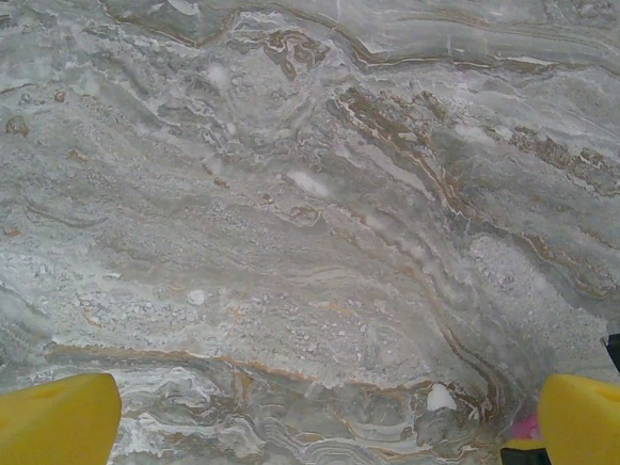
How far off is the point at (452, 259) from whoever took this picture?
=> The z-distance from the camera to the point at (452, 259) is 12.6 inches.
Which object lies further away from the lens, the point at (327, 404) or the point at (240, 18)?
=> Of the point at (327, 404) and the point at (240, 18), the camera is farther from the point at (240, 18).
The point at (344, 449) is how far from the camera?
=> The distance between the lens and the point at (344, 449) is 10.4 inches.
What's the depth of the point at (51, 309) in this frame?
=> From the lens, the point at (51, 309) is about 10.1 inches away.
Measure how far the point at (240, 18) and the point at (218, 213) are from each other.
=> The real-world distance between the point at (240, 18) and the point at (218, 213) is approximately 6.8 inches.
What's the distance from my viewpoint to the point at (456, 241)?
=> The z-distance from the camera to the point at (456, 241) is 12.8 inches.
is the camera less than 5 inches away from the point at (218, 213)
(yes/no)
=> no
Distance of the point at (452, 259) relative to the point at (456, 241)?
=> The 3D distance between the point at (456, 241) and the point at (452, 259) comes to 0.6 inches.
